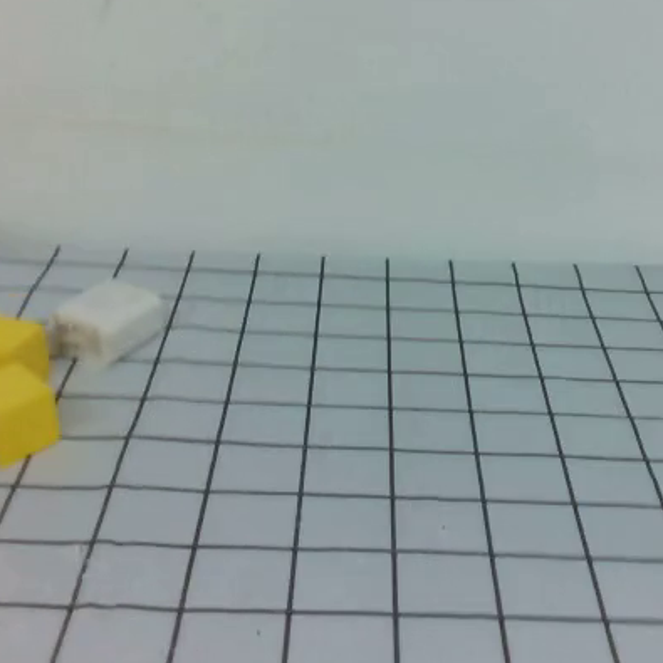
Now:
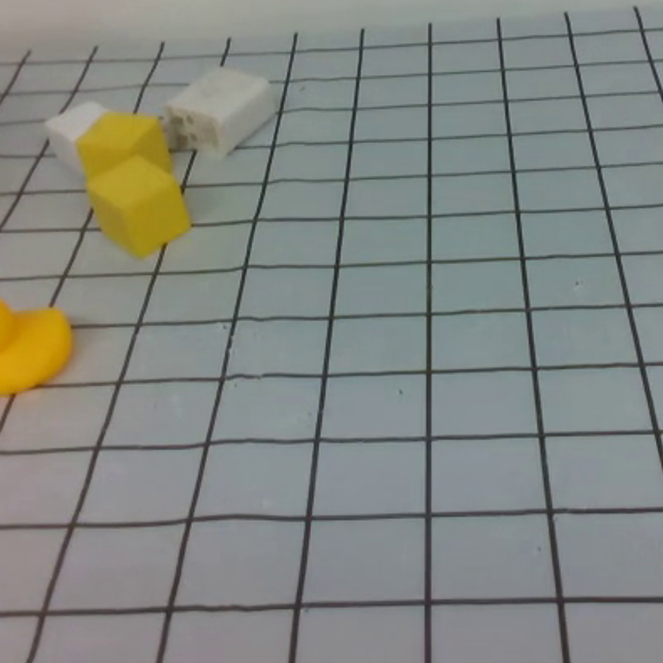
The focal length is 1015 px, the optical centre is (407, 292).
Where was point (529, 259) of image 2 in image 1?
[399, 499]
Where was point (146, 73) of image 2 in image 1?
[37, 275]
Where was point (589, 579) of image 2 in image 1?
out of view
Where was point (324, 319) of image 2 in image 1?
[187, 548]
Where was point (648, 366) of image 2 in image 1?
[507, 620]
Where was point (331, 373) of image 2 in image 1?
[188, 607]
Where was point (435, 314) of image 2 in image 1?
[301, 550]
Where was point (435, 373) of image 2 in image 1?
[295, 614]
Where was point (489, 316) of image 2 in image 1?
[355, 555]
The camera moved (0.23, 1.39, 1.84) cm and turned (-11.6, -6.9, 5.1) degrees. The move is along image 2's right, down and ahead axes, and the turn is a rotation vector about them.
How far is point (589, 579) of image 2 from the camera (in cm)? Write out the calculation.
Match in image 1: out of view, so can't triangulate
Depth: about 39.6 cm
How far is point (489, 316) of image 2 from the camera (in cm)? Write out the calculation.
Match in image 1: (355, 555)
Lens distortion: small
Corrected for the turn = (355, 555) rotated by (11.6, 6.9, -5.1) degrees = (491, 342)
Parallax in y = 342 - 316 = 26 px
Pixels from centre = 342 - 292 = 50 px
Depth = (focal length * move down - pixels from centre * move ahead) / parallax = (1015 * 1.39 - 50 * 1.84) / 26 = (1410.85 - 92) / 26 = 1318.85 / 26 = 50.7 cm
